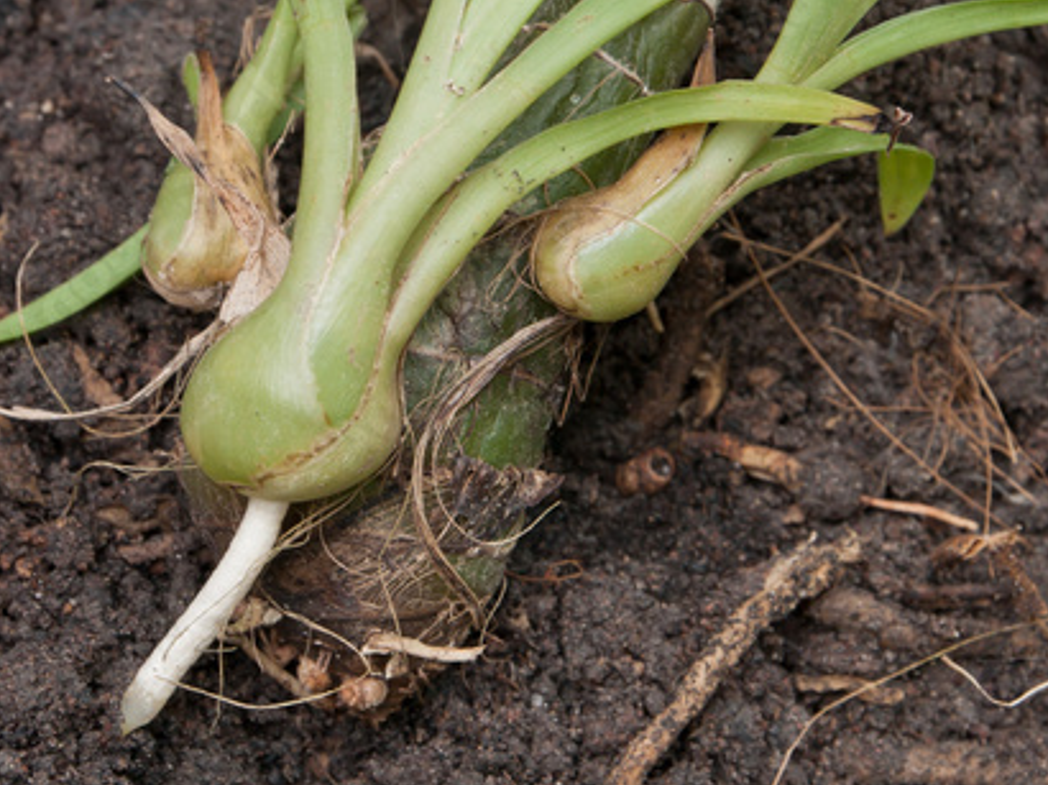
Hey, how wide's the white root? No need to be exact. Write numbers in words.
four millimetres
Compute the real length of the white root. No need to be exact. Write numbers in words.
twenty-four millimetres
